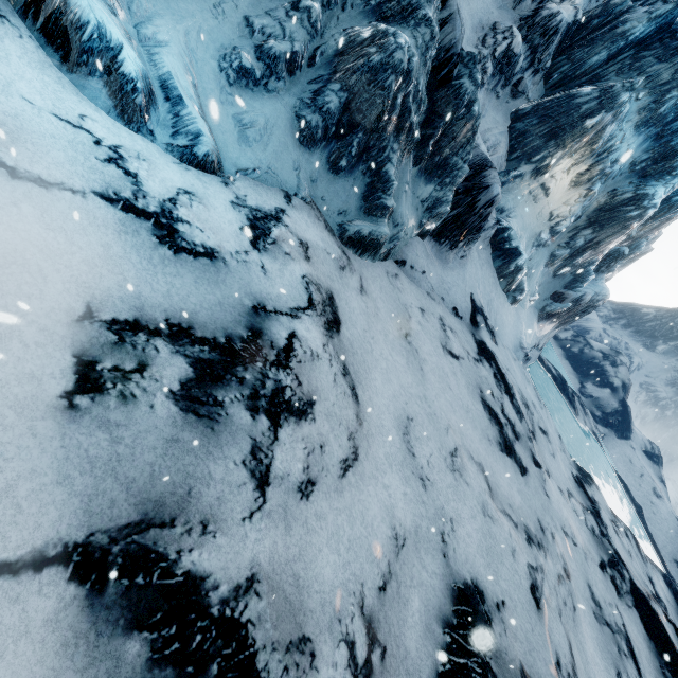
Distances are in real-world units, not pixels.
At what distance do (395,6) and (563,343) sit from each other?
1921 inches

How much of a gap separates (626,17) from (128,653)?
27730 mm

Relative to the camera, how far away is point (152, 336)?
11.5ft

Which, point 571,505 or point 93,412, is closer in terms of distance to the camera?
point 93,412

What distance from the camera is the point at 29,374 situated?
8.98 feet

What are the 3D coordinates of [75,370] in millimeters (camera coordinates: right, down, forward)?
(-2293, 272, 2953)

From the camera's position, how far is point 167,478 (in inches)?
118

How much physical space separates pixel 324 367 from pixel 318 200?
13.9 ft

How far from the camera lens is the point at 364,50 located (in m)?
7.05

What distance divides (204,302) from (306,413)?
1885 millimetres

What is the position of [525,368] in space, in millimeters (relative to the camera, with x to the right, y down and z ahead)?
(10868, 1693, 19703)

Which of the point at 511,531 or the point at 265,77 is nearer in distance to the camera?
the point at 265,77

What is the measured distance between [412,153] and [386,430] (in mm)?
7769

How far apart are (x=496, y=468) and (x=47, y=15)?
38.3 feet

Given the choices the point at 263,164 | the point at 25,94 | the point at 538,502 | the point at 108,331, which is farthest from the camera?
the point at 538,502

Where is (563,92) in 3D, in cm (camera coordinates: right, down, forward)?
(1086, -1194, 1644)

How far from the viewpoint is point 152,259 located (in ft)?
13.1

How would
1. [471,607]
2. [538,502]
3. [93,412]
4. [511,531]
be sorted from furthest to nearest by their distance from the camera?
[538,502], [511,531], [471,607], [93,412]

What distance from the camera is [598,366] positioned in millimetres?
43438

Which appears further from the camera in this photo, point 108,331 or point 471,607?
point 471,607

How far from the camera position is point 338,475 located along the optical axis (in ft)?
14.5

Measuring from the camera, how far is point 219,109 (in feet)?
19.1

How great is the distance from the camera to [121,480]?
278cm
